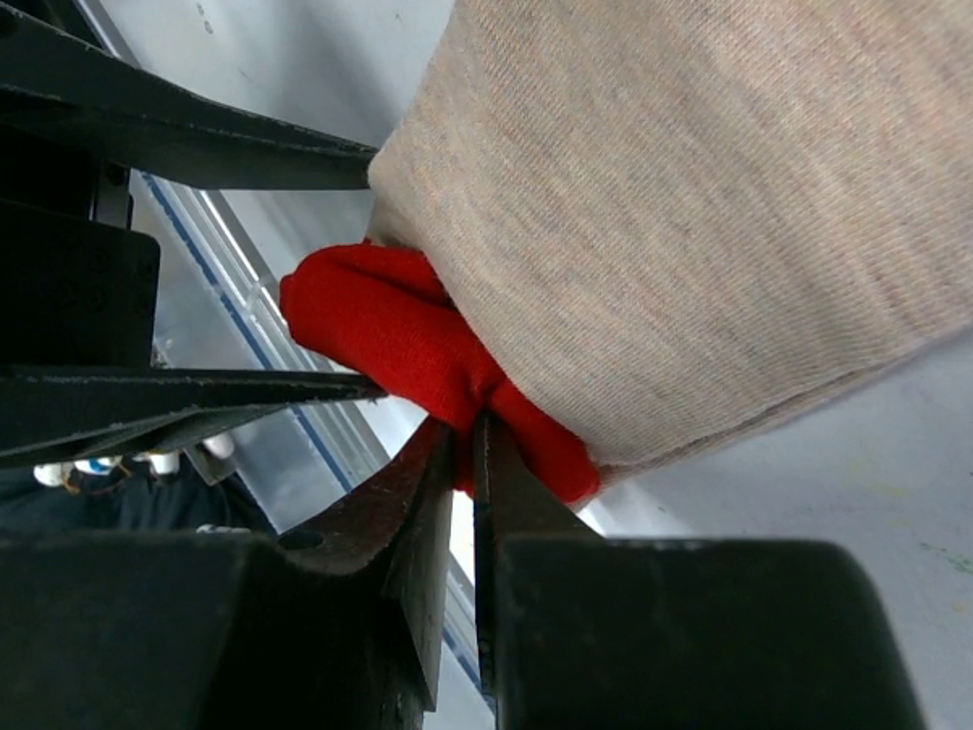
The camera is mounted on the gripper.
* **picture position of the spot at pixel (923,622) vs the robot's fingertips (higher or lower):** lower
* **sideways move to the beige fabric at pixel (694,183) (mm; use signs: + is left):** -32
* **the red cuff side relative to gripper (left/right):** left
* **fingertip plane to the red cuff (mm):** 7
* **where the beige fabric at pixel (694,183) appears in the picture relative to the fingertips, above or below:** above
